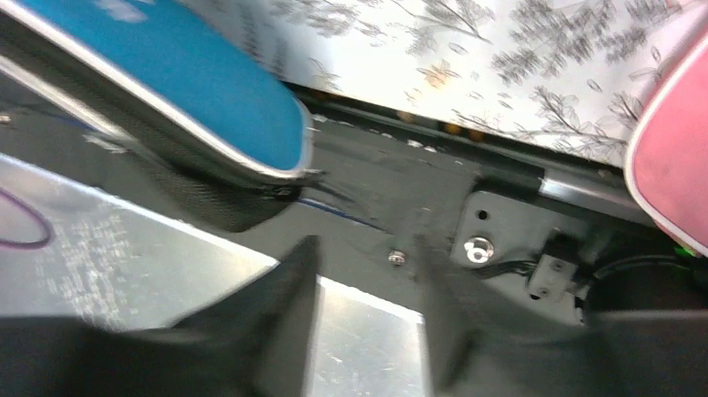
Would a 3 inches advance of the TCP along its approach vector fall short of the pink cover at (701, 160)? (yes/no) No.
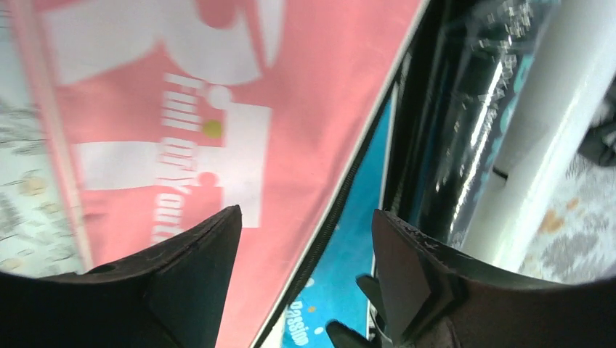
Would a 5 inches advance of the TCP along its approach vector fall short of the pink cover at (206, 96)? (yes/no) No.
